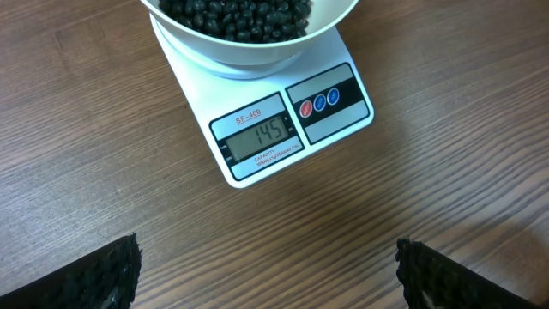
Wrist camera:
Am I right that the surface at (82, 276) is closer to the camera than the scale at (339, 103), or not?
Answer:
Yep.
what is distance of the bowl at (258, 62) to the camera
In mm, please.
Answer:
About 191 millimetres.
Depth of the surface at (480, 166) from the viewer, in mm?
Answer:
297 millimetres from the camera.
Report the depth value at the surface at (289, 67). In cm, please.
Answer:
24.6 centimetres, roughly.
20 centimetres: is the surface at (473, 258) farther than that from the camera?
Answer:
Yep.
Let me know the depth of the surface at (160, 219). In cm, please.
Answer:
23.7 centimetres from the camera.
